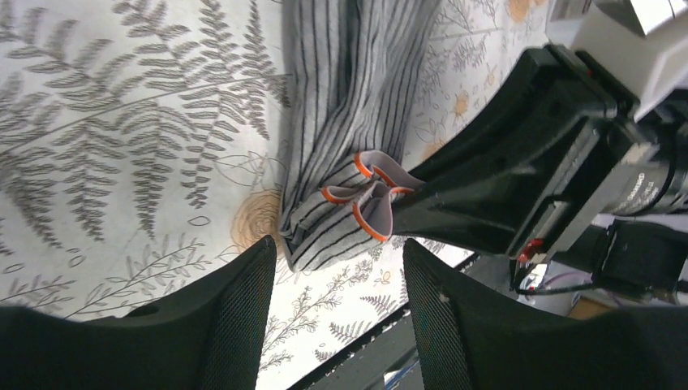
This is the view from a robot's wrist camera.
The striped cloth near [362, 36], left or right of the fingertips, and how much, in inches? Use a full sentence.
Lining my fingers up with the striped cloth near [362, 36] takes a sideways move of 0.4 inches to the right.

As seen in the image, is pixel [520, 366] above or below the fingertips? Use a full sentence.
Pixel [520, 366] appears below the fingertips in the image.

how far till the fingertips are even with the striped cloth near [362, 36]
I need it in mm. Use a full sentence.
Moving straight along its axis, the tool tip reaches the level of the striped cloth near [362, 36] after 89 millimeters.

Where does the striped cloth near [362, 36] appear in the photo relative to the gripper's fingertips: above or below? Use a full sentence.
The striped cloth near [362, 36] appears above the gripper's fingertips in the photo.

